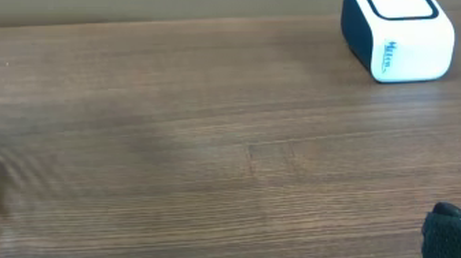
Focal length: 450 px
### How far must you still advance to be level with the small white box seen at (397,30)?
353 millimetres

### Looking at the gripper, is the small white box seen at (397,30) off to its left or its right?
Right

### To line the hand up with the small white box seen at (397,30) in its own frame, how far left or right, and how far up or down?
201 millimetres to the right, 87 millimetres down

